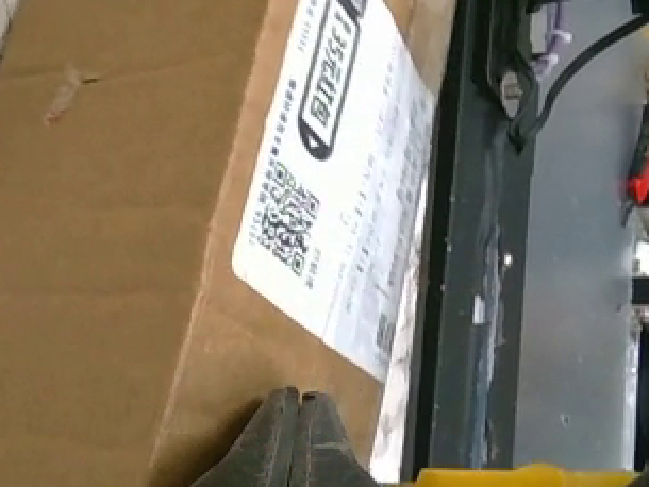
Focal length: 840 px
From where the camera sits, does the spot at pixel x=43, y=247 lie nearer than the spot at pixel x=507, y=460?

Yes.

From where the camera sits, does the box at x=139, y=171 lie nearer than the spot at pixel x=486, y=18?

Yes.

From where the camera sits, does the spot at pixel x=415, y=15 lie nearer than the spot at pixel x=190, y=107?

No.

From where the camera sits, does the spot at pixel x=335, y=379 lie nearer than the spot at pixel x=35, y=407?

No.

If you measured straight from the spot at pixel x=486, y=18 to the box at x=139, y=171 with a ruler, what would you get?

Approximately 0.358 m.

